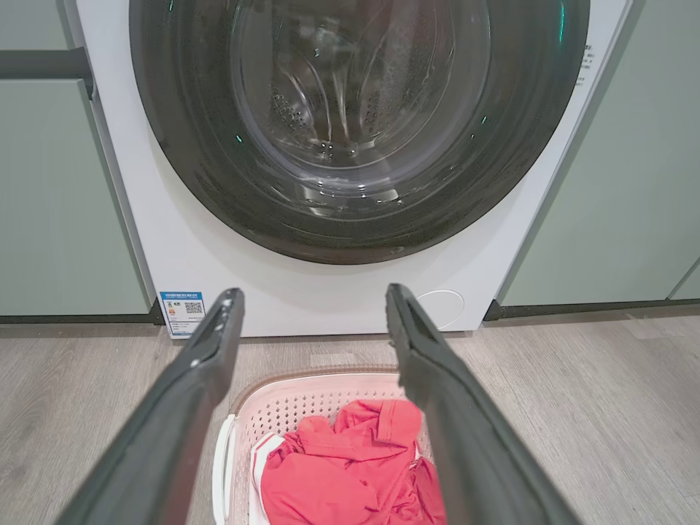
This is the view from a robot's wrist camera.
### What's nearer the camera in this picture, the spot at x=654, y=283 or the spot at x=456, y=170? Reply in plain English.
Going with the spot at x=456, y=170.

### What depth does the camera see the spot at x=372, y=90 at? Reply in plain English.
It's about 44.8 cm away.

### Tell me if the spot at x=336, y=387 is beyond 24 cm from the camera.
Yes.

